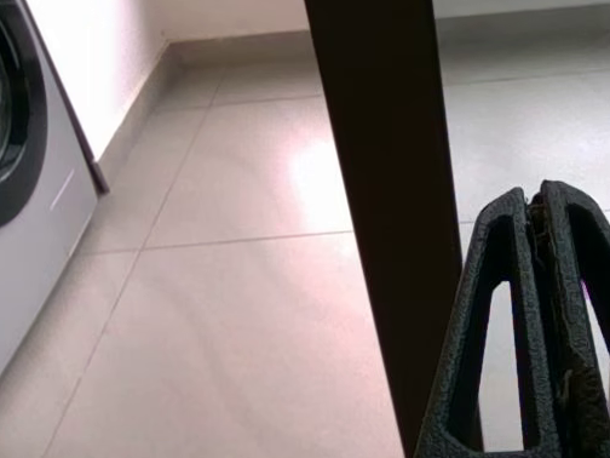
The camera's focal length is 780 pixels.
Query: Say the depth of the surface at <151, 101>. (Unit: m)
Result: 1.967 m
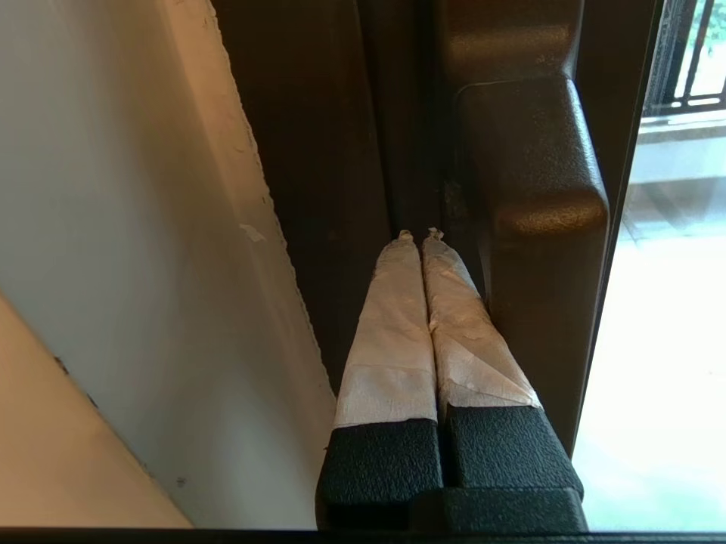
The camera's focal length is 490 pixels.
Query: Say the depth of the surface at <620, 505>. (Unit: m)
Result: 1.057 m
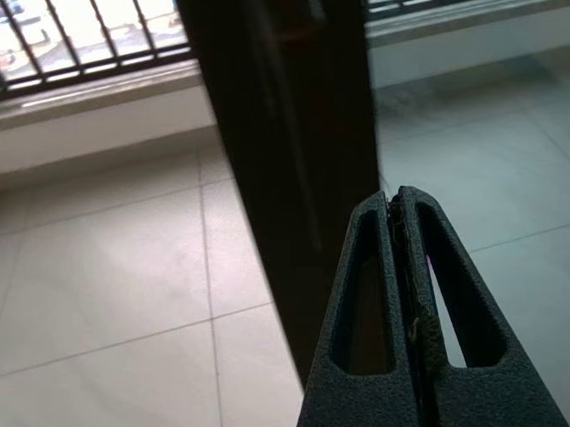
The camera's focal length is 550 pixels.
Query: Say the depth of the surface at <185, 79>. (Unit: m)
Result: 1.803 m
